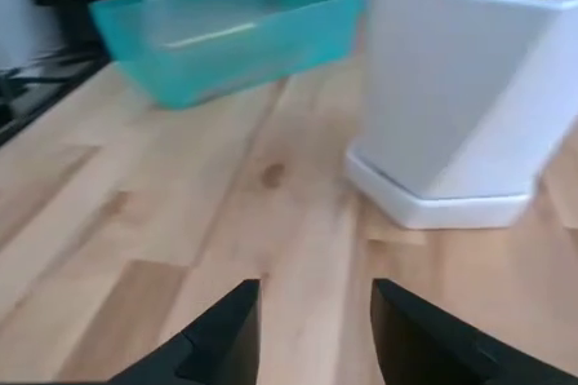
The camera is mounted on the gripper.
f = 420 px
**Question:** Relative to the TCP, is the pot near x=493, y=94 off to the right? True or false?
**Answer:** true

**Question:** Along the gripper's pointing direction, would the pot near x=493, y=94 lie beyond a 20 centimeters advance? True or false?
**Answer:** false

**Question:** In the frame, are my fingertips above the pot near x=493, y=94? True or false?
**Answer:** false

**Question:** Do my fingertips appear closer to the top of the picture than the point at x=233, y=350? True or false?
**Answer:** true

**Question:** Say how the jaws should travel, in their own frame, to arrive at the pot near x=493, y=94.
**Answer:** right: 8.9 centimeters, up: 4.4 centimeters, forward: 11.0 centimeters

